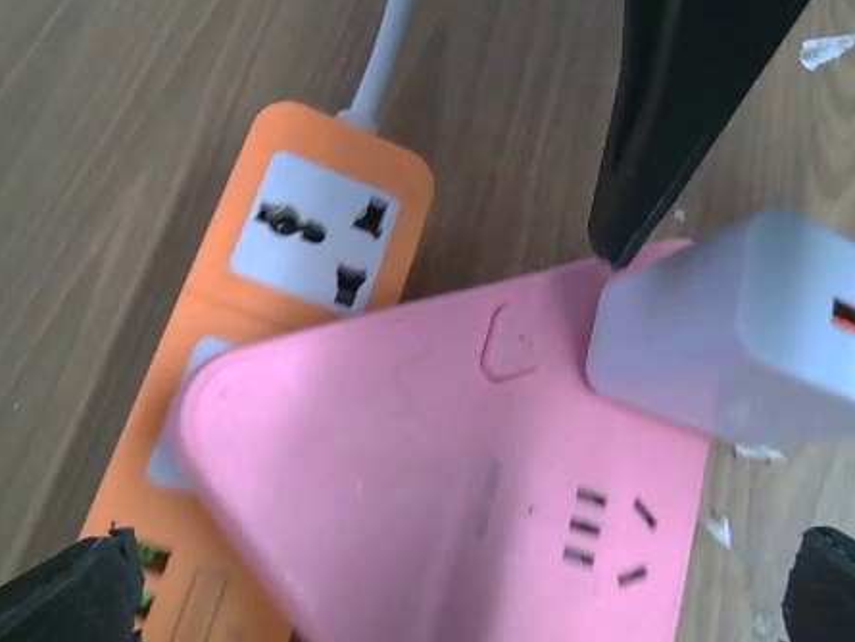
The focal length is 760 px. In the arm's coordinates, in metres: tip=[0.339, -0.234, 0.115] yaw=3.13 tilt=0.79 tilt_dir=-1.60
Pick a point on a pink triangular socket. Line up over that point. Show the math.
Pink triangular socket: at (467, 525)
Where the gripper would land: (459, 583)
Error right in the image ≈ 0.002 m
Error up in the image ≈ 0.011 m
Image right, in the arm's axes = (cos(yaw), sin(yaw)) = (cos(3.13), sin(3.13)) = (-1.000, 0.012)
Image up, in the arm's axes = (-sin(yaw), cos(yaw)) = (-0.012, -1.000)
Move = error right · image right + error up · image up = 0.002 · (-1.000, 0.012) + 0.011 · (-0.012, -1.000) = (-0.002, -0.011) m
New position = tip + move = (0.339, -0.234) + (-0.002, -0.011) = (0.337, -0.245) m
Distance to move = √((-0.002)² + (-0.011)²) = 0.011 m
Already lined up (within 0.02 m)? 0.011 < 0.02, so yes
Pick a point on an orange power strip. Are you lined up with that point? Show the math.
Orange power strip: at (310, 245)
Where the gripper would land: (459, 583)
Error right in the image ≈ -0.035 m
Error up in the image ≈ 0.079 m
Image right, in the arm's axes = (cos(yaw), sin(yaw)) = (cos(3.13), sin(3.13)) = (-1.000, 0.012)
Image up, in the arm's axes = (-sin(yaw), cos(yaw)) = (-0.012, -1.000)
Move = error right · image right + error up · image up = -0.035 · (-1.000, 0.012) + 0.079 · (-0.012, -1.000) = (0.034, -0.079) m
New position = tip + move = (0.339, -0.234) + (0.034, -0.079) = (0.373, -0.313) m
Distance to move = √(0.034² + (-0.079)²) = 0.086 m
Lined up (within 0.02 m)? 0.086 ≥ 0.02, so no
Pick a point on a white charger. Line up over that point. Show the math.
White charger: at (775, 333)
Where the gripper would land: (459, 583)
Error right in the image ≈ 0.053 m
Error up in the image ≈ 0.038 m
Image right, in the arm's axes = (cos(yaw), sin(yaw)) = (cos(3.13), sin(3.13)) = (-1.000, 0.012)
Image up, in the arm's axes = (-sin(yaw), cos(yaw)) = (-0.012, -1.000)
Move = error right · image right + error up · image up = 0.053 · (-1.000, 0.012) + 0.038 · (-0.012, -1.000) = (-0.053, -0.037) m
New position = tip + move = (0.339, -0.234) + (-0.053, -0.037) = (0.286, -0.271) m
Distance to move = √((-0.053)² + (-0.037)²) = 0.065 m
Already lined up (within 0.02 m)? 0.065 ≥ 0.02, so no
